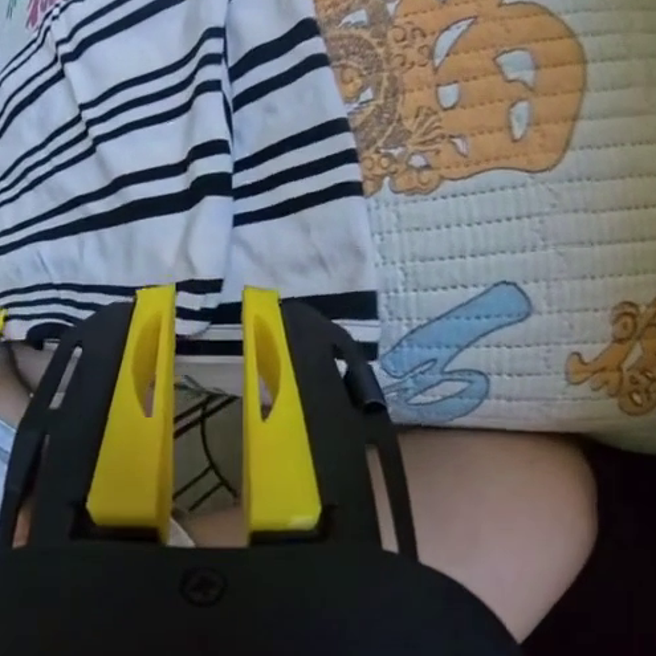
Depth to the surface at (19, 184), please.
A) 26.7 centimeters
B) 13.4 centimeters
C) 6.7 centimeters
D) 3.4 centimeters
A) 26.7 centimeters
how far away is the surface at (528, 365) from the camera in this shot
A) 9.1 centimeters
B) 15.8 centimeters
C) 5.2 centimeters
B) 15.8 centimeters
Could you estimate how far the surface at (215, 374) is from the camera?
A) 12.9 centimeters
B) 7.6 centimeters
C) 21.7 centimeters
C) 21.7 centimeters
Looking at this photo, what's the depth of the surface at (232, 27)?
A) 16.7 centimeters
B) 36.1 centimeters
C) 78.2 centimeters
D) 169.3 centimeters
A) 16.7 centimeters
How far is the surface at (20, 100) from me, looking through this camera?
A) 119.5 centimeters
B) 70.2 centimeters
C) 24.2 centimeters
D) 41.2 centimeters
C) 24.2 centimeters
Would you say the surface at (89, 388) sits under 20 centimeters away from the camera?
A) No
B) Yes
B) Yes
